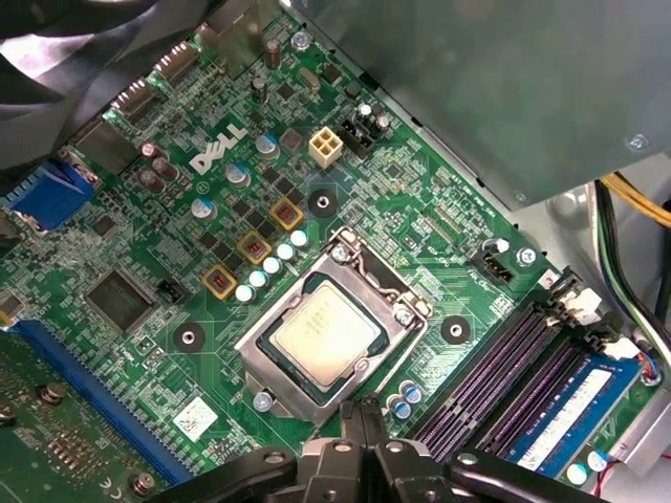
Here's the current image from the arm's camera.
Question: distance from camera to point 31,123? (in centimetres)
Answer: 10.8

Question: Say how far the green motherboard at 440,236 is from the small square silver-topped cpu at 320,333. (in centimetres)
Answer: 6.4

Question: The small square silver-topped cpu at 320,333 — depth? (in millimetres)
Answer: 160

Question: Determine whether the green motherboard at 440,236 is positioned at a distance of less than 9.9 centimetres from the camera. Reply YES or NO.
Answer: NO

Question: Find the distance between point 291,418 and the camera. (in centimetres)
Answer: 16.0

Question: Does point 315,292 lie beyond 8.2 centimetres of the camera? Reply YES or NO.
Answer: YES

